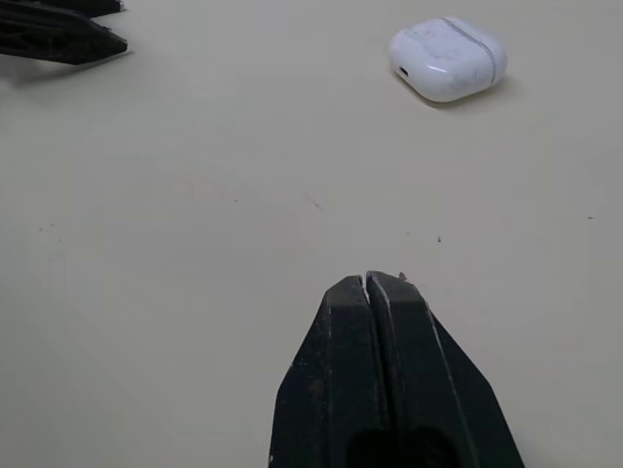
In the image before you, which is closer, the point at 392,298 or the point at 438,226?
the point at 392,298

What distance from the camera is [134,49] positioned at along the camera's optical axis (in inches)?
11.43

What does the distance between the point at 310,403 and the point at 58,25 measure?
27.6cm

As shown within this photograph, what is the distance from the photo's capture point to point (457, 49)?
214 mm

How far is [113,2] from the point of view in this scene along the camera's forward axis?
31.5cm

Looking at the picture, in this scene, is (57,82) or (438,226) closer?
(438,226)

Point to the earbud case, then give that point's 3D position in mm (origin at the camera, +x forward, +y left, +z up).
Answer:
[446, 59], at (210, -63, 81)

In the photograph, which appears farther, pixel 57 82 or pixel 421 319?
pixel 57 82

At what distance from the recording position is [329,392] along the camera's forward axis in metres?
0.061

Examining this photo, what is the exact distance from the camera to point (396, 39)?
230 mm

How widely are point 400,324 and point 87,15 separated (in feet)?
1.088

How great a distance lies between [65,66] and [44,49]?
0.95 inches

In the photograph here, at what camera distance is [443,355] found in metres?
0.066

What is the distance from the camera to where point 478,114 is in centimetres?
22.7

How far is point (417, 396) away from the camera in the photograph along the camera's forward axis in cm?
6.0

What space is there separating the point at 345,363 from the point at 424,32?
0.207m

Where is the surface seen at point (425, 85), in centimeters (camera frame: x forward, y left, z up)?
(21.5, -5.4, 7.0)

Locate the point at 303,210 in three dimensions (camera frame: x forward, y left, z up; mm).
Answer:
(192, 3, 10)
